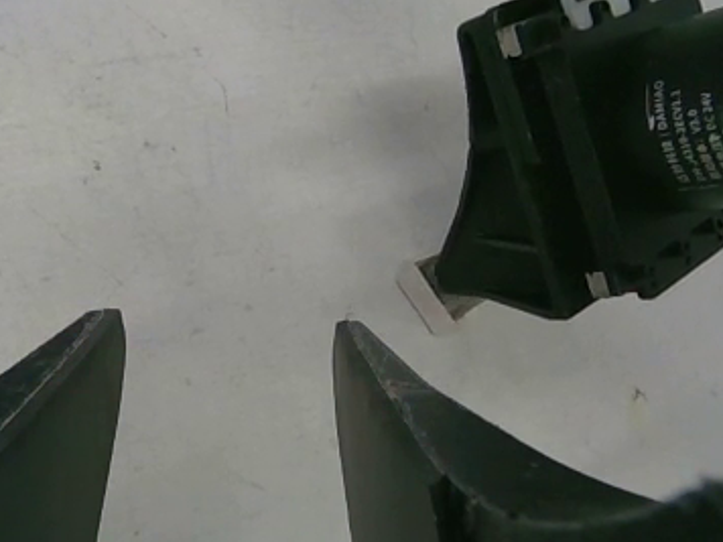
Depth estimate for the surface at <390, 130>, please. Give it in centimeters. 38.0cm
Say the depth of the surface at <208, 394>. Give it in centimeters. 29.3cm
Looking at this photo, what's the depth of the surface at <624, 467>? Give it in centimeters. 36.5cm
